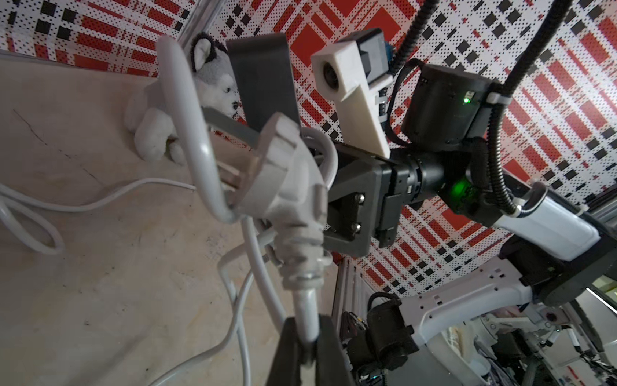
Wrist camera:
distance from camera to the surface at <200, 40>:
39.1 cm
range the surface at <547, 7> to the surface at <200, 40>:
71.2 cm
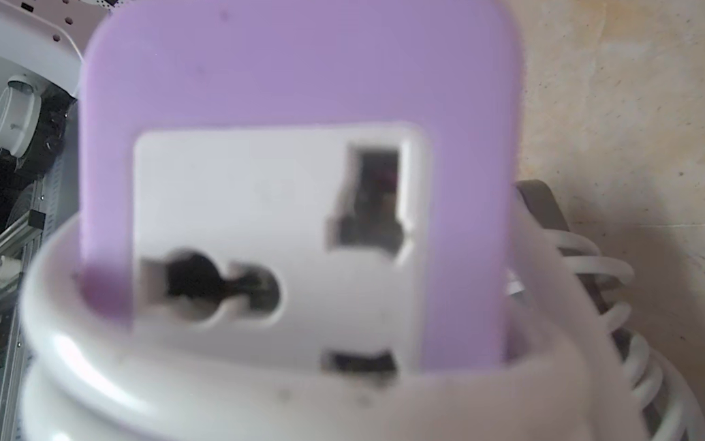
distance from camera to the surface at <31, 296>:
5.0 cm
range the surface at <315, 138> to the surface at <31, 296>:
3.9 cm
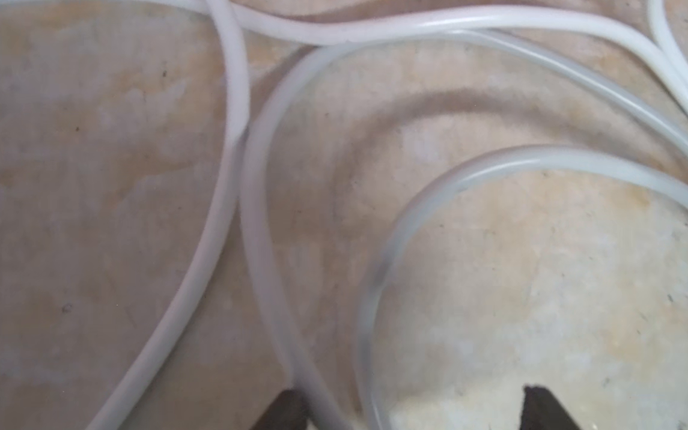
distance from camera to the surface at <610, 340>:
14.6 cm
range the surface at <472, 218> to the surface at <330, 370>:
7.0 cm
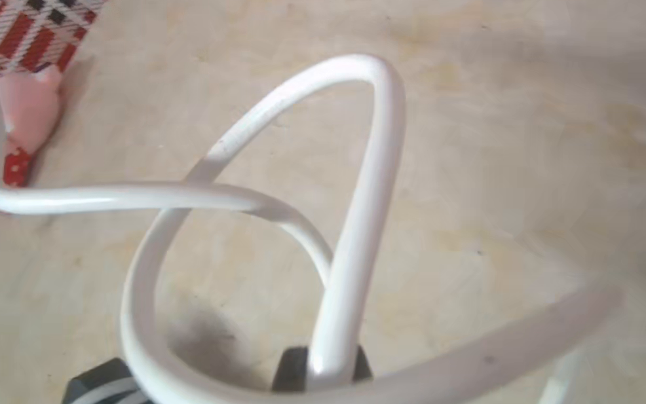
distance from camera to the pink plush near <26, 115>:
54.7 cm
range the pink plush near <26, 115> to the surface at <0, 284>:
19.3 cm
